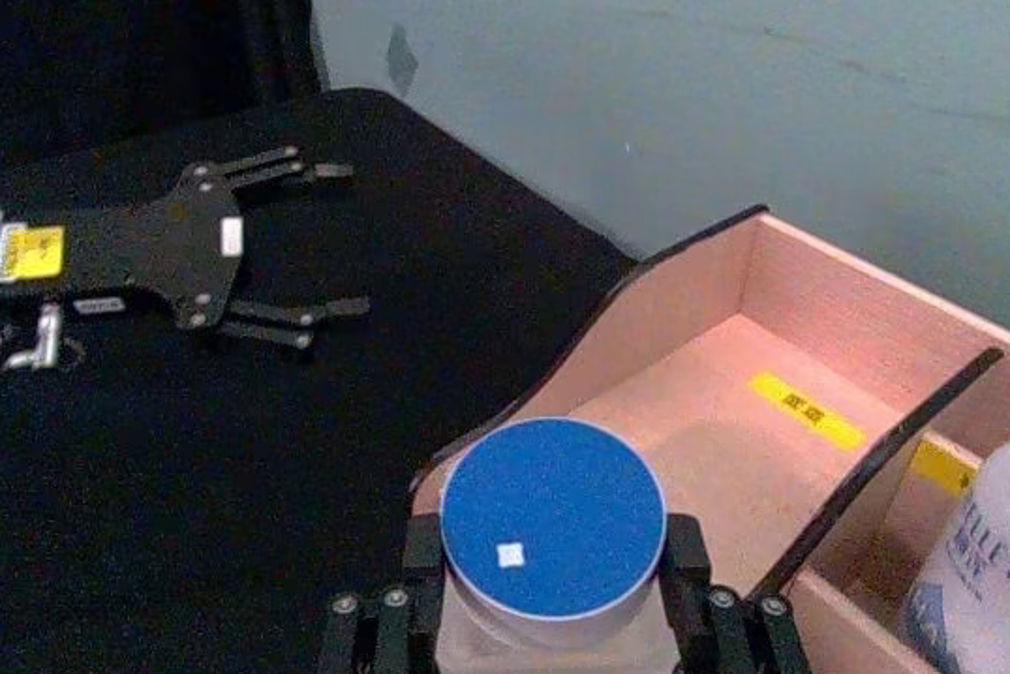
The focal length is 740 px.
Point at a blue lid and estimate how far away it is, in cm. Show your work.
Pixel: (550, 505)
Edges: (442, 519), (665, 519)
Apparent size = 665 - 442 = 223 px
Physical size ≈ 4.4 cm
Depth = focal length × physical size / apparent size = 740 × 4.4 / 223 = 14.6 cm
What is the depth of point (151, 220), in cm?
31.5
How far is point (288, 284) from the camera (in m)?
0.522
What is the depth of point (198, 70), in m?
0.845
